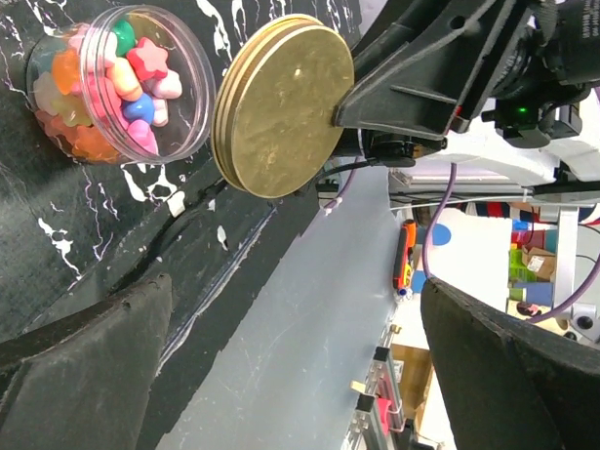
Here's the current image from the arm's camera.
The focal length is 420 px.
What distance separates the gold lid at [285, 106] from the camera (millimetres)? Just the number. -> 185
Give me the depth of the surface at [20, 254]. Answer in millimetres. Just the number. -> 225
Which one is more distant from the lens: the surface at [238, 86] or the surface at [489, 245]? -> surface at [489, 245]
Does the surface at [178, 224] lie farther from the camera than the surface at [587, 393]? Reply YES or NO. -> YES.
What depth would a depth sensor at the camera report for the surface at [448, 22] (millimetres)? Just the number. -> 220
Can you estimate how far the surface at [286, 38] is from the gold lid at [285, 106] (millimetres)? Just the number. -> 29
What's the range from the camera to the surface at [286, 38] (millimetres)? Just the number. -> 166
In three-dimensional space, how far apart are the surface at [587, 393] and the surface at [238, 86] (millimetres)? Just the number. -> 145
